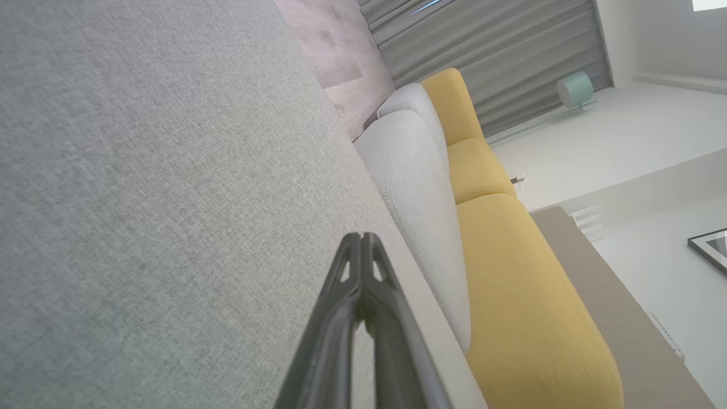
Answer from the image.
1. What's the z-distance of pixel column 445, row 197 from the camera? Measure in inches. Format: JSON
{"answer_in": 44.2}
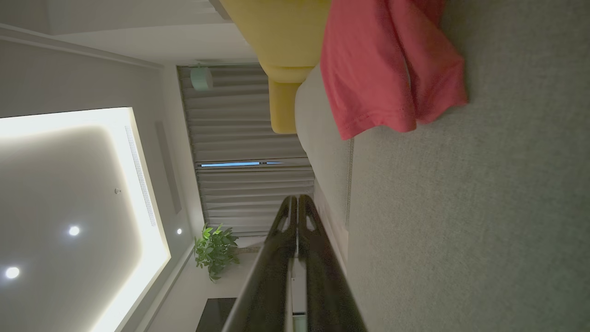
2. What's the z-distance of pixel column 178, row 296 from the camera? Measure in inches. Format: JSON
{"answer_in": 119.0}
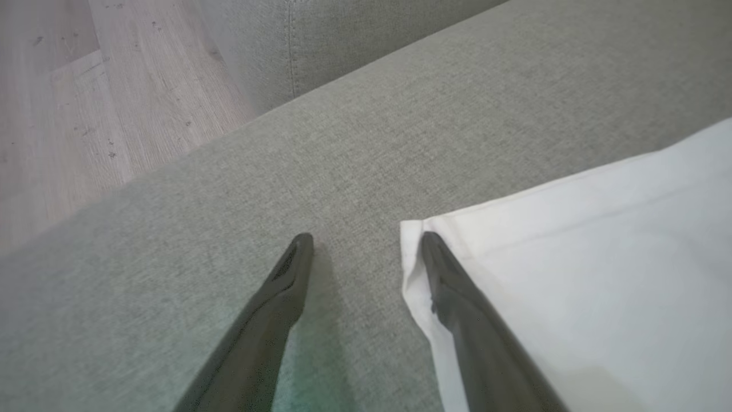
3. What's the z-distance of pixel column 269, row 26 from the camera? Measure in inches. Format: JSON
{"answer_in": 9.1}
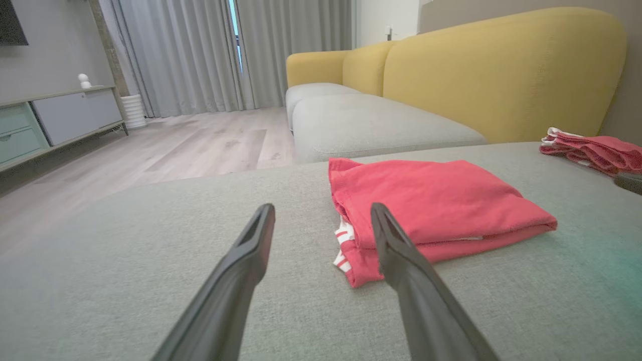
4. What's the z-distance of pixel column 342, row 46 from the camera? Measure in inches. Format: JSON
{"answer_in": 128.3}
